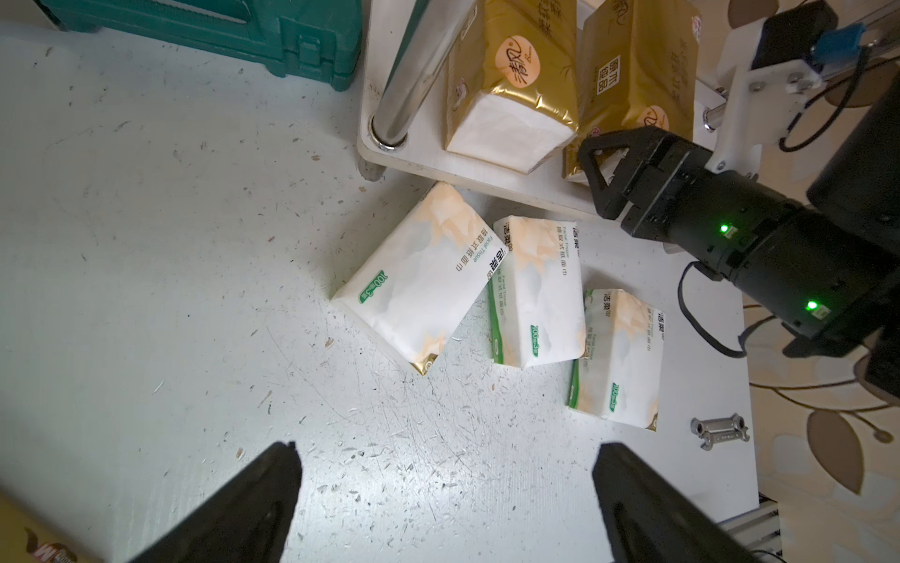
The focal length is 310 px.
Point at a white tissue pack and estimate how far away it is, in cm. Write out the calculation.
Location: (410, 294)
Edge pixels: (375, 339), (483, 220)
Size in the image = √((483 - 375)² + (339 - 220)²) = 161 px
Real size ≈ 13.0 cm
Distance from the camera = focal length × real size / size in the image = 310 × 13.0 / 161 = 25.0 cm
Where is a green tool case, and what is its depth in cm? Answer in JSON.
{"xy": [298, 36], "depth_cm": 23.2}
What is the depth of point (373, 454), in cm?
27.0
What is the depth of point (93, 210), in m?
0.21
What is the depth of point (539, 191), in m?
0.30
